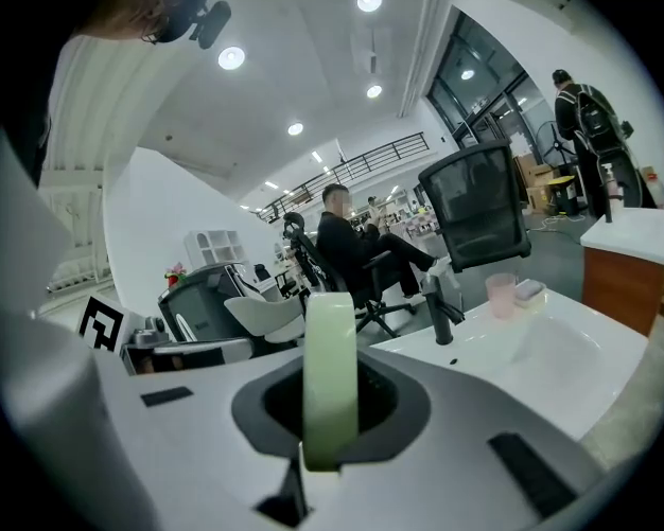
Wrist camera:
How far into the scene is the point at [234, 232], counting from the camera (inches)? 115.1 inches
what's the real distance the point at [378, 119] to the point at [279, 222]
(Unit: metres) 5.710 metres
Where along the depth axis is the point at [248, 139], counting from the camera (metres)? 4.337 metres
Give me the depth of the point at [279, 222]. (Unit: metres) 6.352 metres
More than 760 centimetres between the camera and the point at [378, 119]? No
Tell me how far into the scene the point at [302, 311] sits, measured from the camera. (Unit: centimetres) 89.8 centimetres
